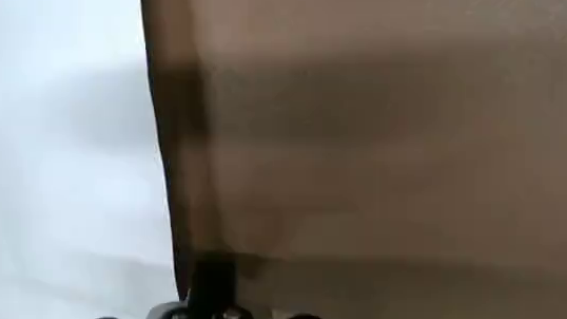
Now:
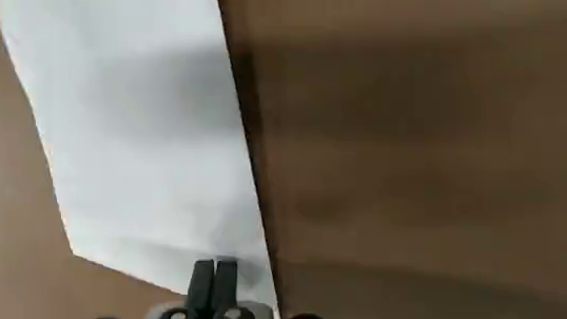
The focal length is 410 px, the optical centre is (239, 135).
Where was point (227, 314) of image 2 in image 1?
on the gripper
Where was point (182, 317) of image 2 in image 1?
on the gripper
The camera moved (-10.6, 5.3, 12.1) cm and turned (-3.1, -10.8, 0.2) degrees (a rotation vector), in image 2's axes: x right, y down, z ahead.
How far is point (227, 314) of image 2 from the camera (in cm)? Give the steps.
Match in image 1: it moves with the camera, so can't triangulate
Depth: about 10.9 cm
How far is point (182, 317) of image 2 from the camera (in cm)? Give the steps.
Match in image 1: it moves with the camera, so can't triangulate
Depth: about 10.9 cm
